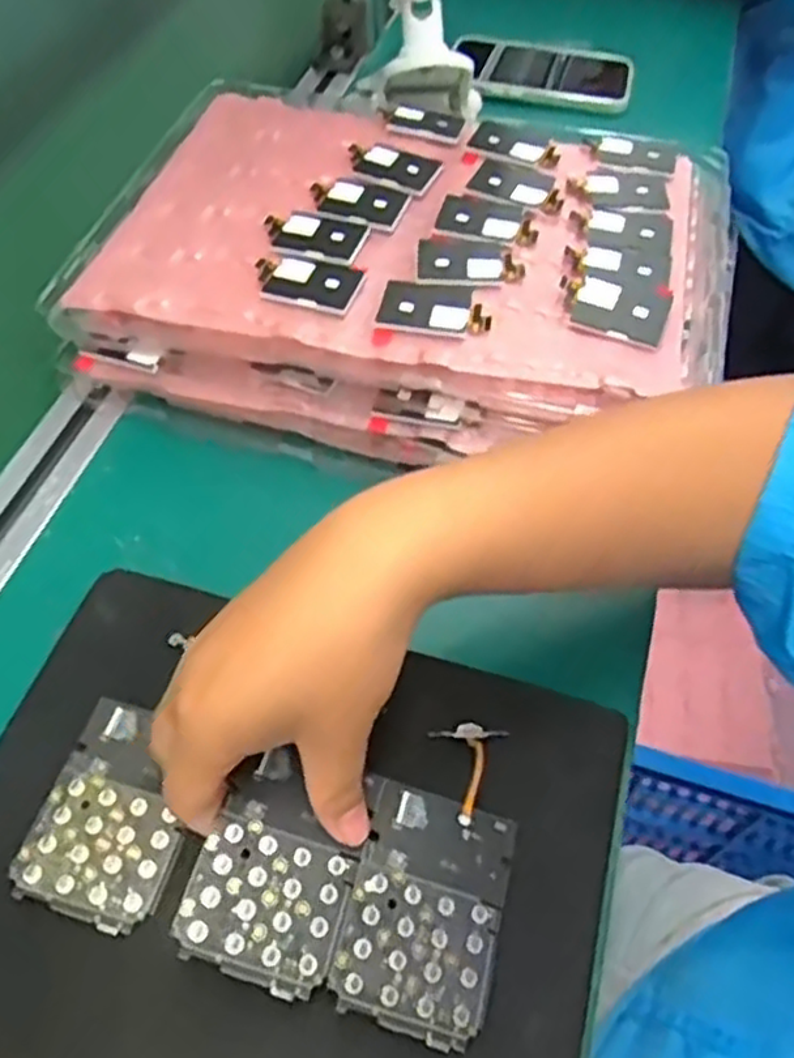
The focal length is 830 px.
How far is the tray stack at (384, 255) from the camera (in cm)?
48.9
